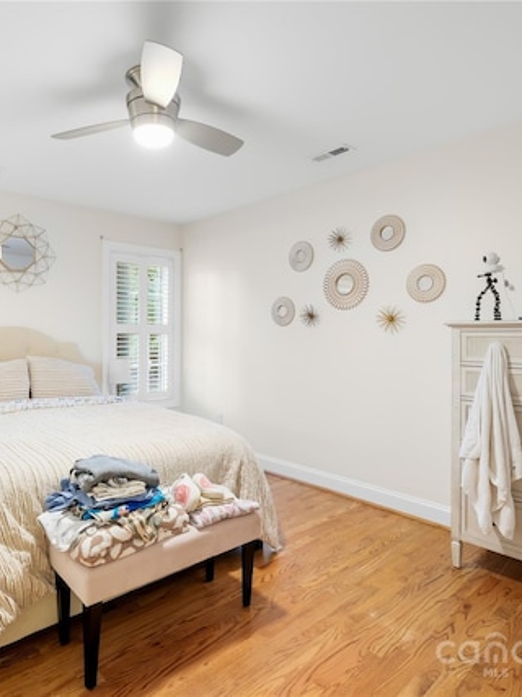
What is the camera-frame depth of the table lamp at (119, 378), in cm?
427.7
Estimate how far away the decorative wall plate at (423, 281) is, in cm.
307.6
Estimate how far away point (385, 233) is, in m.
3.275
